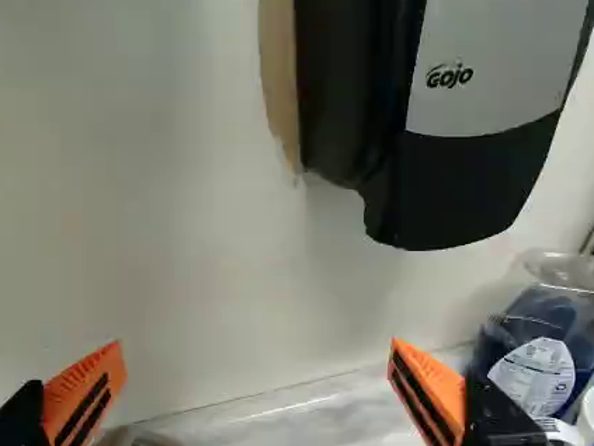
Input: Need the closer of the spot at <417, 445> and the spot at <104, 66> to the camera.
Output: the spot at <104, 66>
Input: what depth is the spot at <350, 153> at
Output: approx. 192 mm
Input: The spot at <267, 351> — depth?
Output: approx. 330 mm
